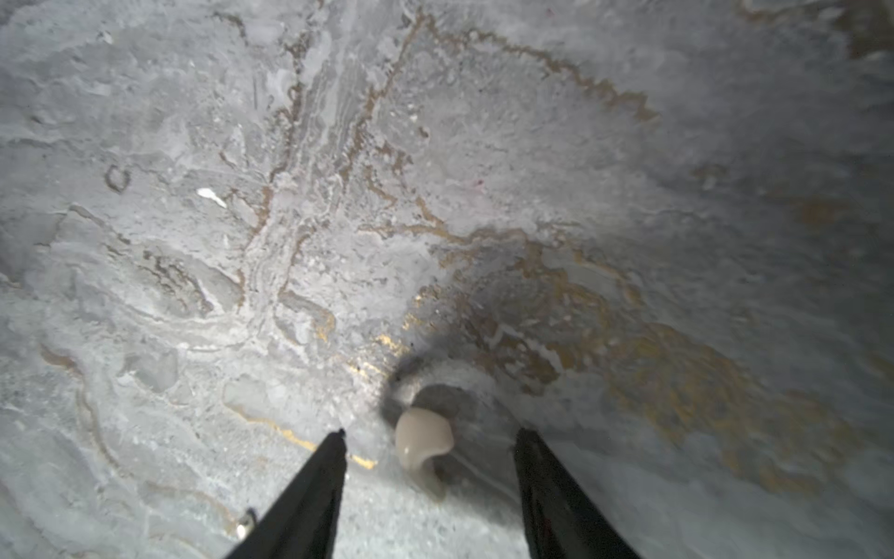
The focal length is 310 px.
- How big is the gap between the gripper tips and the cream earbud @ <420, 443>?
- The distance separating the cream earbud @ <420, 443> from the fingertips is 0.003 metres.
